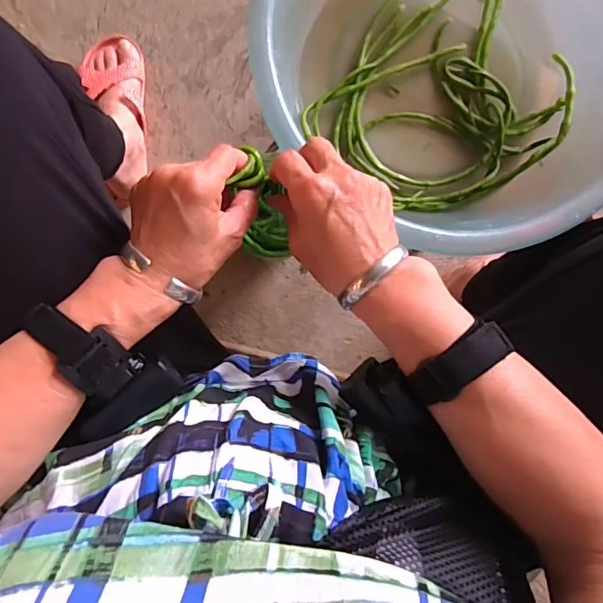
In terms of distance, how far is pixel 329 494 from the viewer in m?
0.28

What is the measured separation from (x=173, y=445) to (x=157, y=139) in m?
0.53

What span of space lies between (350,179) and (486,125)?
24.8 cm

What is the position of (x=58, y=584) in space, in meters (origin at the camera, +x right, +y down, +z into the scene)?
(-0.107, 0.122, 0.210)

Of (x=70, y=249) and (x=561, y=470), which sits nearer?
(x=561, y=470)

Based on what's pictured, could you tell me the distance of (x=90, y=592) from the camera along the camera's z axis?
211mm

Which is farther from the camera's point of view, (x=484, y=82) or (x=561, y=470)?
(x=484, y=82)

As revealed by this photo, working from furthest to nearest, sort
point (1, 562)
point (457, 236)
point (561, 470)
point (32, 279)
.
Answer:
1. point (457, 236)
2. point (32, 279)
3. point (561, 470)
4. point (1, 562)

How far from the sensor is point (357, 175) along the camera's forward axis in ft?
1.02

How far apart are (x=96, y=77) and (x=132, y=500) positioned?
59.2cm

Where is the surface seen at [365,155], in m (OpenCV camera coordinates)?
(0.063, -0.148, 0.469)

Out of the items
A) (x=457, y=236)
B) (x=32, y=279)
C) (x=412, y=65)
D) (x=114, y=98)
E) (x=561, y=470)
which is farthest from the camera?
(x=114, y=98)

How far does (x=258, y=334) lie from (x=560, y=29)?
515 mm

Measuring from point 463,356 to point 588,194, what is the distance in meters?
0.21

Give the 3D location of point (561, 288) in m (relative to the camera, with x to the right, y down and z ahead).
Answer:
(0.210, -0.013, 0.396)

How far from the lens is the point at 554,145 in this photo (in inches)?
18.12

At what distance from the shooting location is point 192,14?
673 millimetres

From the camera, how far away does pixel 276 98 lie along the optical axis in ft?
1.19

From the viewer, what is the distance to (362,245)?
30.5cm

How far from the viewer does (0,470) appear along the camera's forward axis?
270 millimetres

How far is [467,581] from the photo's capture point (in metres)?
0.28

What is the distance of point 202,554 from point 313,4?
1.529 feet
